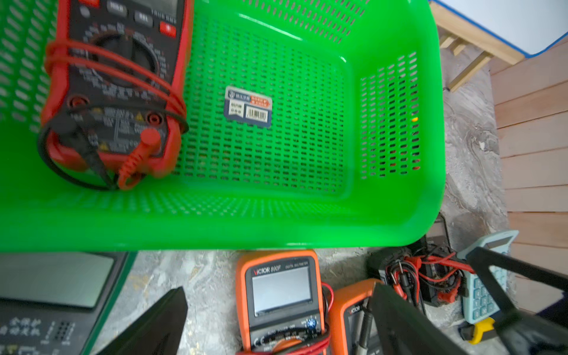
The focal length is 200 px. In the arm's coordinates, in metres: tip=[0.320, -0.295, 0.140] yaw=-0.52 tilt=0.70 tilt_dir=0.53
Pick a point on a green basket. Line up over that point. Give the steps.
Green basket: pixel (336, 178)
Spot straight below the gripper: (233, 247)
Gap right in the image ≈ 0.131 m
Gap up in the image ≈ 0.075 m
Image right, in the arm's axes = (cos(yaw), sin(yaw)) = (cos(-0.52), sin(-0.52)) = (0.868, -0.497)
Image up, in the arm's axes = (-sin(yaw), cos(yaw)) = (0.497, 0.868)
Move = gap right · image right + gap up · image up = 0.131 · (0.868, -0.497) + 0.075 · (0.497, 0.868) = (0.151, 0.000) m
Goal = tip + move = (0.320, -0.295) + (0.151, 0.000) = (0.471, -0.295) m
Length of the move = √(0.151² + 0.000²) = 0.151 m
Lined up already (within 0.02 m)? 0.151 ≥ 0.02, so no
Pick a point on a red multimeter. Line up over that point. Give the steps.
Red multimeter: pixel (117, 59)
Spot straight below the gripper: (233, 247)
Gap right in the image ≈ -0.088 m
Gap up in the image ≈ 0.127 m
Image right, in the arm's axes = (cos(yaw), sin(yaw)) = (cos(-0.52), sin(-0.52)) = (0.868, -0.497)
Image up, in the arm's axes = (-sin(yaw), cos(yaw)) = (0.497, 0.868)
Move = gap right · image right + gap up · image up = -0.088 · (0.868, -0.497) + 0.127 · (0.497, 0.868) = (-0.013, 0.154) m
Goal = tip + move = (0.320, -0.295) + (-0.013, 0.154) = (0.307, -0.141) m
Length of the move = √((-0.013)² + 0.154²) = 0.155 m
Lined up already (within 0.02 m)? 0.155 ≥ 0.02, so no
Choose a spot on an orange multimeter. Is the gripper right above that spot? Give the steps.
Orange multimeter: pixel (279, 282)
Spot straight below the gripper: (233, 247)
Gap right in the image ≈ 0.035 m
Gap up in the image ≈ -0.026 m
Image right, in the arm's axes = (cos(yaw), sin(yaw)) = (cos(-0.52), sin(-0.52)) = (0.868, -0.497)
Image up, in the arm's axes = (-sin(yaw), cos(yaw)) = (0.497, 0.868)
Move = gap right · image right + gap up · image up = 0.035 · (0.868, -0.497) + (-0.026) · (0.497, 0.868) = (0.017, -0.040) m
Goal = tip + move = (0.320, -0.295) + (0.017, -0.040) = (0.337, -0.335) m
Length of the move = √(0.017² + (-0.040)²) = 0.043 m
Lined up (within 0.02 m)? 0.043 ≥ 0.02, so no
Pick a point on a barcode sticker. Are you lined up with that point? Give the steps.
Barcode sticker: pixel (243, 101)
Spot straight below the gripper: (233, 247)
Gap right in the image ≈ 0.007 m
Gap up in the image ≈ 0.149 m
Image right, in the arm's axes = (cos(yaw), sin(yaw)) = (cos(-0.52), sin(-0.52)) = (0.868, -0.497)
Image up, in the arm's axes = (-sin(yaw), cos(yaw)) = (0.497, 0.868)
Move = gap right · image right + gap up · image up = 0.007 · (0.868, -0.497) + 0.149 · (0.497, 0.868) = (0.080, 0.126) m
Goal = tip + move = (0.320, -0.295) + (0.080, 0.126) = (0.400, -0.169) m
Length of the move = √(0.080² + 0.126²) = 0.149 m
Lined up (within 0.02 m)? 0.149 ≥ 0.02, so no
